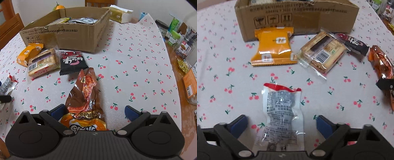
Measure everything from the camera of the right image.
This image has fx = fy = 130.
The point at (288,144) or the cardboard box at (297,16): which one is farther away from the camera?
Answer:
The cardboard box at (297,16)
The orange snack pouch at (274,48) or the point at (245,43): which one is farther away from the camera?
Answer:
The point at (245,43)
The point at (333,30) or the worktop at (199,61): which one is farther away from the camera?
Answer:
The point at (333,30)
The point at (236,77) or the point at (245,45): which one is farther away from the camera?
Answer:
The point at (245,45)
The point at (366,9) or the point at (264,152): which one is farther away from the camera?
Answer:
The point at (366,9)
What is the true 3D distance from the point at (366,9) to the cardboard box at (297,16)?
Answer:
39.3 cm
